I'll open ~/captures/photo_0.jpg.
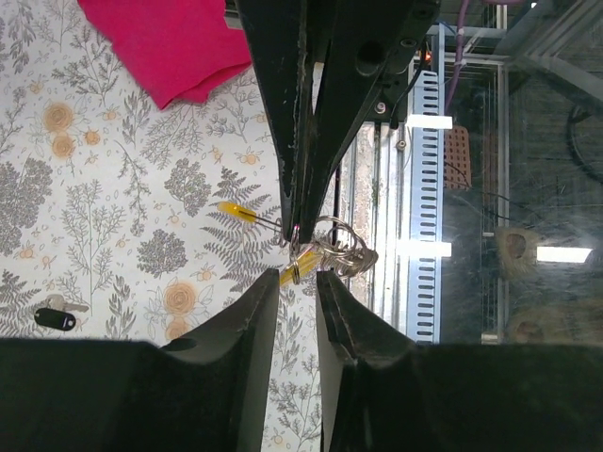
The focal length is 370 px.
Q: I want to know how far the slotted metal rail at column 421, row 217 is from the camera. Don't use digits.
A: Forty-five centimetres
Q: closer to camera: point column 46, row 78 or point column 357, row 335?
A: Point column 357, row 335
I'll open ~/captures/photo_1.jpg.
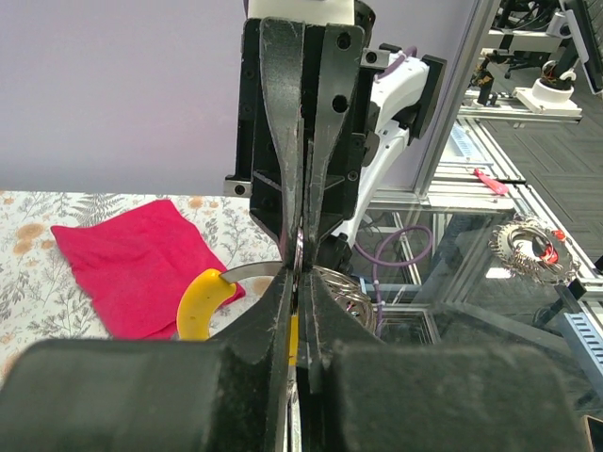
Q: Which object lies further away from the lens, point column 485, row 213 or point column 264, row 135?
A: Point column 485, row 213
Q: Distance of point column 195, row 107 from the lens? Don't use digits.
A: Seventy centimetres
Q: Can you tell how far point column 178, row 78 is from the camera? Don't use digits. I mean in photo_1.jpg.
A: Sixty-six centimetres
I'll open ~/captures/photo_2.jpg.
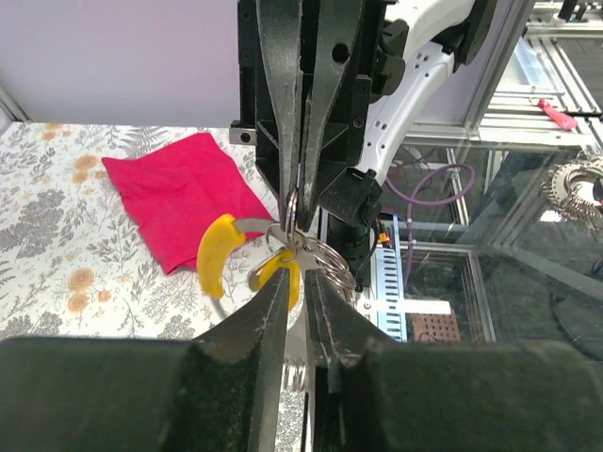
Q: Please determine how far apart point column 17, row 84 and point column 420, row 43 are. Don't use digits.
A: Eighty-seven centimetres
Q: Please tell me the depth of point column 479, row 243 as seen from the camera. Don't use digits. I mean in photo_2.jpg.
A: Sixty centimetres
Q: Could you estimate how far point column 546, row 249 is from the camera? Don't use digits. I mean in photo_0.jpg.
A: Forty-five centimetres
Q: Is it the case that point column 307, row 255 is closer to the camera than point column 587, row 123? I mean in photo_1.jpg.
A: Yes
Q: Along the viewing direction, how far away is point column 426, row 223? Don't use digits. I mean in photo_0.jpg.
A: Forty-five centimetres
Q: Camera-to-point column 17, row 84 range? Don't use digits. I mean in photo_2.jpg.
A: Seventy-nine centimetres
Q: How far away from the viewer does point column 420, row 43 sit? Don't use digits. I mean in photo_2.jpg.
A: Thirty-eight centimetres
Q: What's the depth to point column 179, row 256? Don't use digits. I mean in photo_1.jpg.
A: Sixty-two centimetres
